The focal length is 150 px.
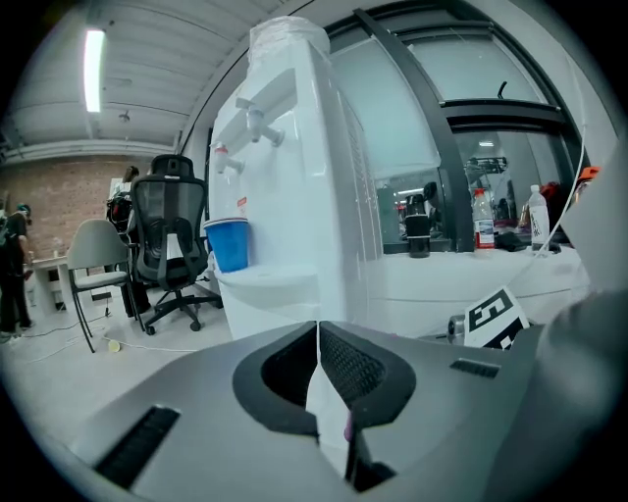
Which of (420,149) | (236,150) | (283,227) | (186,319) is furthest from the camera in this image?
(186,319)

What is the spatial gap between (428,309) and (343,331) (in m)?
0.397

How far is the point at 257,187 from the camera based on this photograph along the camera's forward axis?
23.0 centimetres

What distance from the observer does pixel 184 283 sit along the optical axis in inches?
30.82

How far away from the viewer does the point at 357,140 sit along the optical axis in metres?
0.240

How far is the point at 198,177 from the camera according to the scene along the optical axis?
1.781 meters

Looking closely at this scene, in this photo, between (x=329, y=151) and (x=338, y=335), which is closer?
(x=338, y=335)

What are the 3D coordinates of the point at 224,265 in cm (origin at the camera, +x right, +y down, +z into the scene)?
(-14.1, 2.2, 20.8)

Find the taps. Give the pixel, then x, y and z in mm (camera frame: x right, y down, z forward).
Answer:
[258, 126], at (-75, -166, 156)

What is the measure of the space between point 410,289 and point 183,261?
47.08 inches

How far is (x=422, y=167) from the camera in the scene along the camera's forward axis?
569 mm

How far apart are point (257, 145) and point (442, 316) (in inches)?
22.44

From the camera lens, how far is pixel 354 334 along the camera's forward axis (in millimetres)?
84

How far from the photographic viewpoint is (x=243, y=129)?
0.233 meters

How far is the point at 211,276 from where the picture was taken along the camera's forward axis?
115.3cm

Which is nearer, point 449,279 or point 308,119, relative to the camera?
point 308,119

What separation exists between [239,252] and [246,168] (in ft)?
0.530

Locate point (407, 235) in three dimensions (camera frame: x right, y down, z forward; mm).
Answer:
(374, -62, 542)
